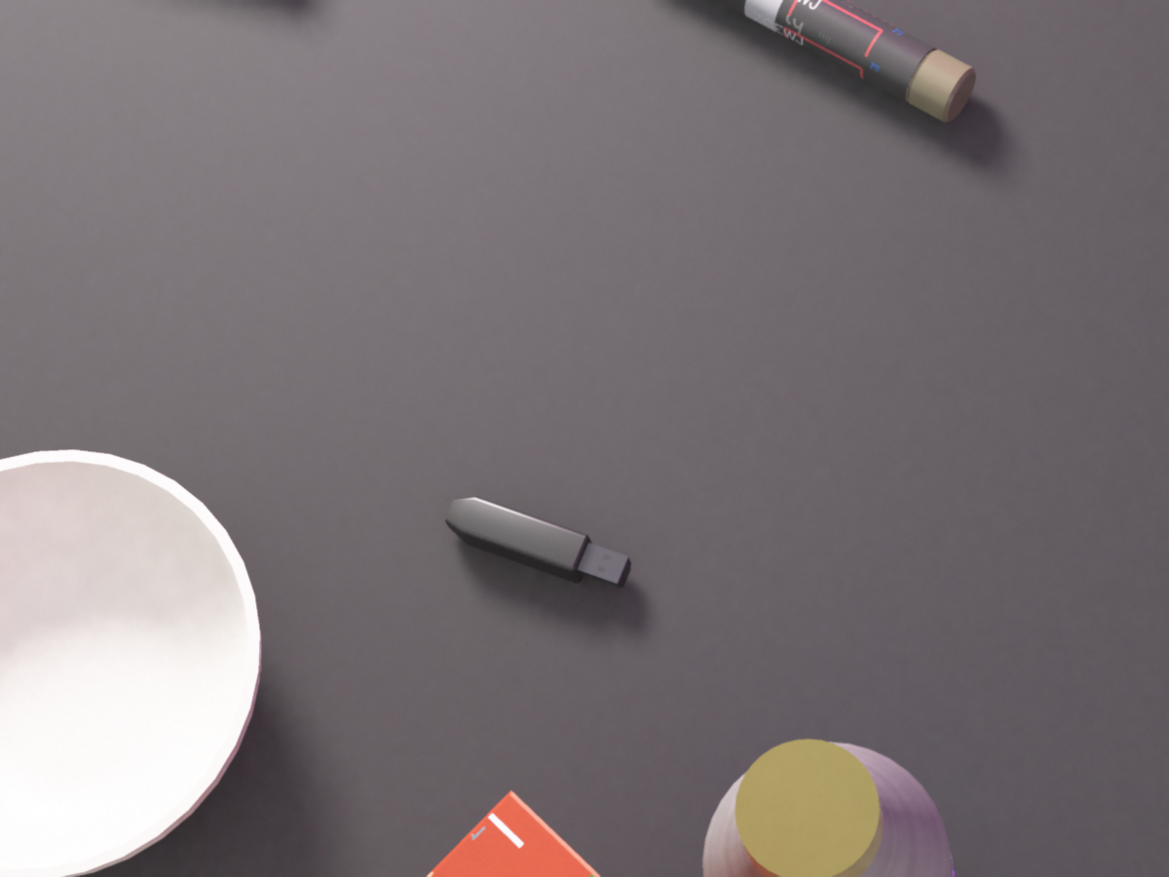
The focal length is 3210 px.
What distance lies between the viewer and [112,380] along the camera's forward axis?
2.958ft

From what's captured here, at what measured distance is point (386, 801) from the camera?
0.847m

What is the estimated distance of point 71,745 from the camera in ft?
2.826

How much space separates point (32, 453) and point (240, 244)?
94 millimetres

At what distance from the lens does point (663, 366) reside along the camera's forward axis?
0.878 metres

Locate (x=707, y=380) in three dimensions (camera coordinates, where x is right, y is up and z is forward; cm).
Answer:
(3.4, 1.6, 87.5)

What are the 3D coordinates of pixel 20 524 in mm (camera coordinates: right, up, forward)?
(-153, -23, 872)

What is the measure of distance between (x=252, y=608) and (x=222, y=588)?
0.024 metres

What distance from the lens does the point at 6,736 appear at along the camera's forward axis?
865 mm

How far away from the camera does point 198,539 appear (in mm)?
856

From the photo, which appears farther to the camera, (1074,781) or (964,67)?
(964,67)

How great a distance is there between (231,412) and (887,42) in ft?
0.684

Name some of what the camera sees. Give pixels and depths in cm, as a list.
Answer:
- plug (535, 542): 85.3 cm

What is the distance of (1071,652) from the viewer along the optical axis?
0.833 meters

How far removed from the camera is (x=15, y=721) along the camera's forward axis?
2.842 ft

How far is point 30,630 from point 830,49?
27.2 centimetres

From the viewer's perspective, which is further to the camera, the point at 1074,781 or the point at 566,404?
the point at 566,404
